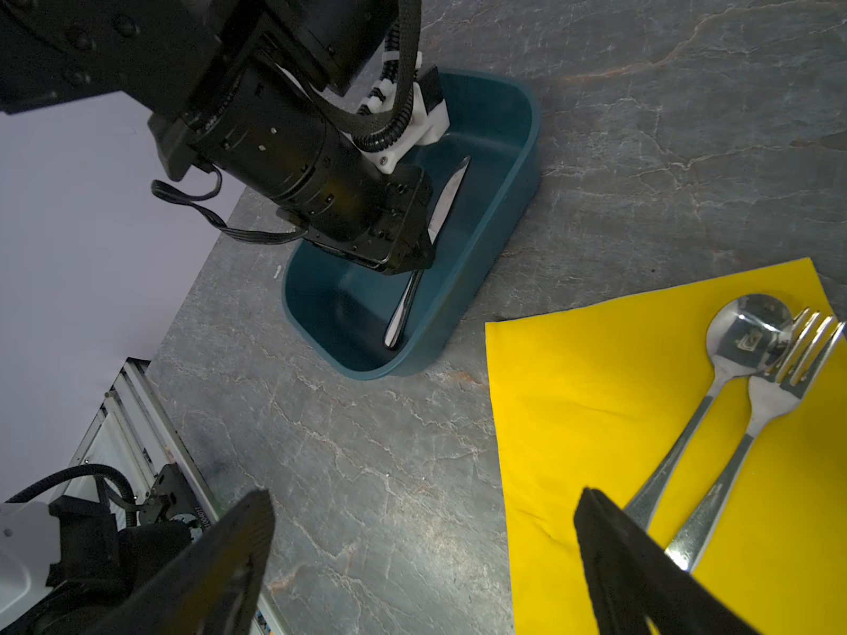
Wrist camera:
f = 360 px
Operator: Relative to the photo, should the fork near (773, 393) be pushed down or up so it arrives at the teal tub near (492, 220)?
Robot: Up
Operator: If the robot picked up the fork near (773, 393), would it need to carry it left or right to reach the paper napkin near (596, 396)?
Robot: Left
Operator: Someone wants to drag the fork near (773, 393) to the teal tub near (492, 220). Do they drag it right or left in the picture?
Robot: Left
Operator: Relative to the teal tub near (492, 220), tell me if the spoon near (745, 332) is right or left in the image.
Robot: Right
